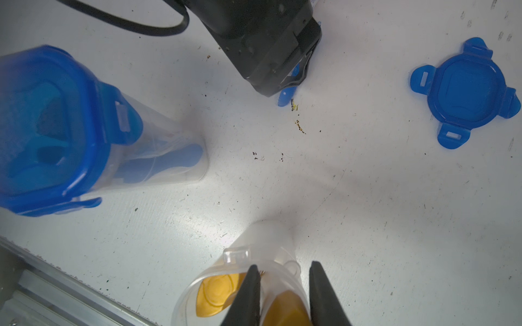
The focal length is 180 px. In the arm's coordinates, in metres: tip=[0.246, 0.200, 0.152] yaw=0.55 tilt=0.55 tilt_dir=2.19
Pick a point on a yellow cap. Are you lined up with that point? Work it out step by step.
Yellow cap: pixel (282, 307)
Spot straight below the gripper: (276, 275)
Gap right in the picture ≈ 0.002 m
Gap up in the picture ≈ -0.004 m
Picture right, in the arm's axes = (cos(yaw), sin(yaw)) = (cos(0.55), sin(0.55)) = (0.853, 0.523)
Picture up, in the arm's axes = (-sin(yaw), cos(yaw)) = (-0.523, 0.853)
Move = gap right × picture right + gap up × picture up = 0.002 × (0.853, 0.523) + (-0.004) × (-0.523, 0.853) = (0.004, -0.002) m
Goal = tip + move = (0.246, 0.200) + (0.004, -0.002) = (0.250, 0.198) m
Length of the move = √(0.004² + (-0.002)²) = 0.004 m
Lined up (within 0.02 m)? 0.004 < 0.02, so yes
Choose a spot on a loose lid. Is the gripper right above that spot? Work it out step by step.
Loose lid: pixel (466, 90)
Spot straight below the gripper: (276, 275)
Gap right in the picture ≈ 0.223 m
Gap up in the picture ≈ 0.154 m
Picture right, in the arm's axes = (cos(yaw), sin(yaw)) = (cos(0.55), sin(0.55)) = (0.853, 0.523)
Picture up, in the arm's axes = (-sin(yaw), cos(yaw)) = (-0.523, 0.853)
Move = gap right × picture right + gap up × picture up = 0.223 × (0.853, 0.523) + 0.154 × (-0.523, 0.853) = (0.110, 0.248) m
Goal = tip + move = (0.246, 0.200) + (0.110, 0.248) = (0.356, 0.448) m
Length of the move = √(0.110² + 0.248²) = 0.271 m
Lined up (within 0.02 m)? 0.271 ≥ 0.02, so no
